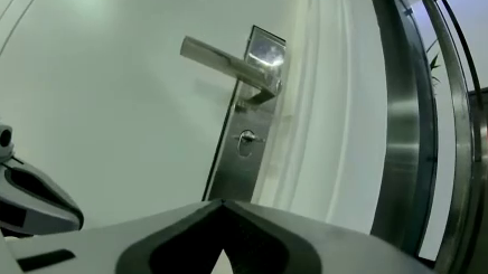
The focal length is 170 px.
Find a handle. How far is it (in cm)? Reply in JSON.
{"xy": [207, 55], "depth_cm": 18.0}
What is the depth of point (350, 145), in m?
0.26
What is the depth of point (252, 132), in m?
0.25
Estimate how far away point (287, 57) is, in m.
0.29
